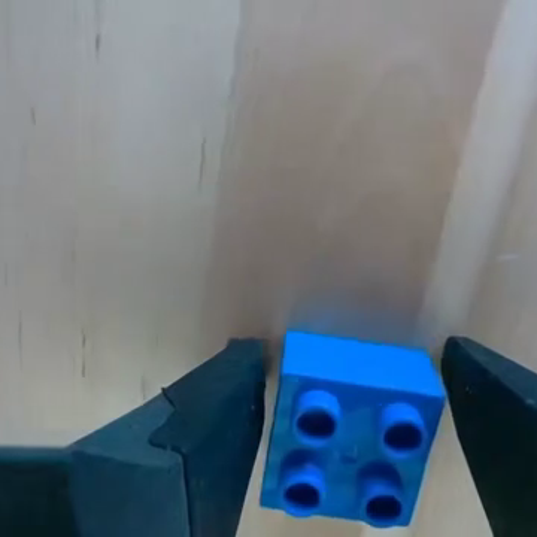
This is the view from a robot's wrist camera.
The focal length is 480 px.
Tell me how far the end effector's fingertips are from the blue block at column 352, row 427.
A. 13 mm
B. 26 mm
B. 26 mm

